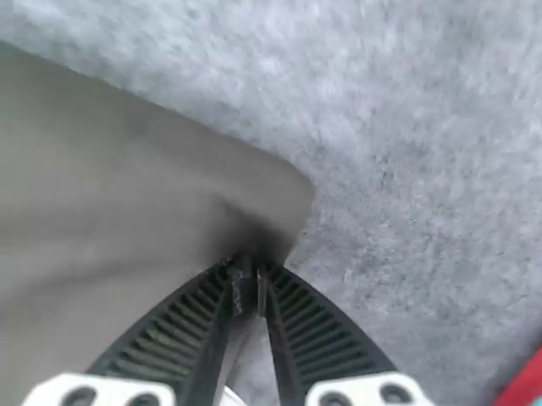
Query: What's the distance between the point at <469, 188> and the point at <516, 334>? I need it in millimeters. A rough figure will do. Tell me briefly.
Result: Roughly 68mm in a straight line.
Query: depth from camera for the point at <265, 207>
I need it in millimeters. A rough figure will do. Answer in a sentence.
Result: It's roughly 140mm from the lens.
Query: depth of the point at <319, 90>
I need it in millimeters. A rough figure will do. Answer in a sentence.
Result: It's roughly 147mm from the lens.
Query: which is deeper the point at <516, 334> or the point at <17, 298>
Tell me briefly.
Result: The point at <516, 334>, I'd say.
Query: I'd like the distance from the camera to the point at <469, 188>. I need it in millimeters. A rough figure will do. Answer in a sentence.
Result: I'd say 156mm.
Query: Estimate the distance between the camera and the point at <148, 123>. I need it in millimeters. A rough figure will do. Tell me briefly.
Result: Around 135mm.
